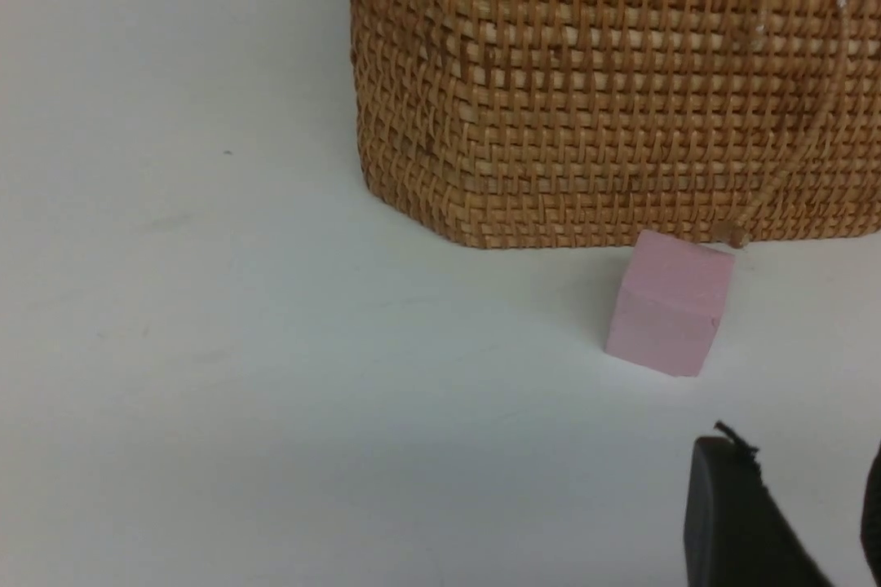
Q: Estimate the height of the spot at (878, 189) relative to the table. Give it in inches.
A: 1.1 inches
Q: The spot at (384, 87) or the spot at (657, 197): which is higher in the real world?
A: the spot at (384, 87)
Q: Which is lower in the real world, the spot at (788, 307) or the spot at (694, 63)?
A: the spot at (788, 307)
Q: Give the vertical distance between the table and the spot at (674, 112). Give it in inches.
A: 2.6 inches
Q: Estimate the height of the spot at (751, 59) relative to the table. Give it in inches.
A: 3.4 inches
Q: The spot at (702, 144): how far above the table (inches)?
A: 2.1 inches
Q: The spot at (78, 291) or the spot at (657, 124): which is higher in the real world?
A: the spot at (657, 124)
